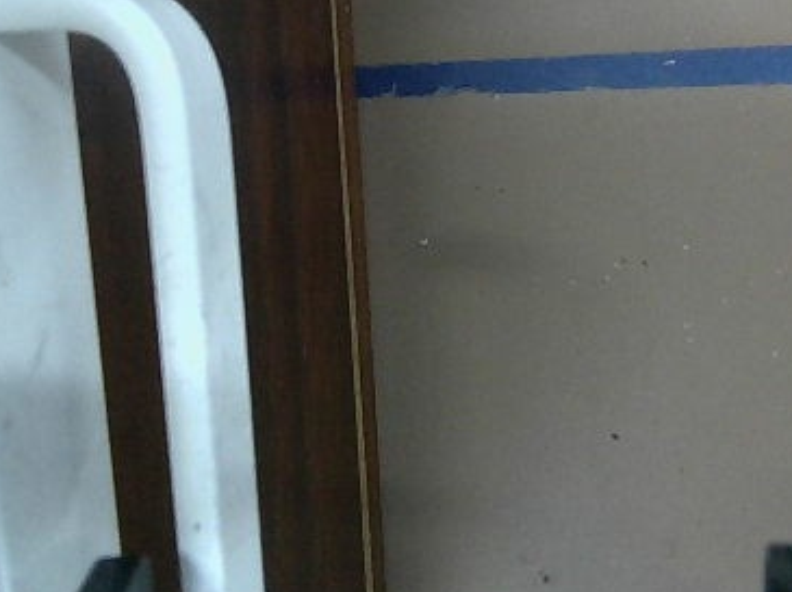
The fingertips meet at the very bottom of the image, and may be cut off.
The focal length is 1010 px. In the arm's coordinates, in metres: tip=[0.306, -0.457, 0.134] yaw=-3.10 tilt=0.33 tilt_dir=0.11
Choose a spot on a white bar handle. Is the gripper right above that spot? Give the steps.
White bar handle: at (189, 337)
Spot straight below the gripper: (577, 348)
Error right in the picture ≈ -0.027 m
Error up in the picture ≈ 0.044 m
Picture right, in the arm's axes = (cos(yaw), sin(yaw)) = (cos(-3.10), sin(-3.10)) = (-0.999, -0.042)
Picture up, in the arm's axes = (-sin(yaw), cos(yaw)) = (0.042, -0.999)
Move = error right × picture right + error up × picture up = -0.027 × (-0.999, -0.042) + 0.044 × (0.042, -0.999) = (0.029, -0.043) m
Goal = tip + move = (0.306, -0.457) + (0.029, -0.043) = (0.335, -0.500) m
Length of the move = √(0.029² + (-0.043)²) = 0.052 m
Lined up (within 0.02 m)? 0.052 ≥ 0.02, so no
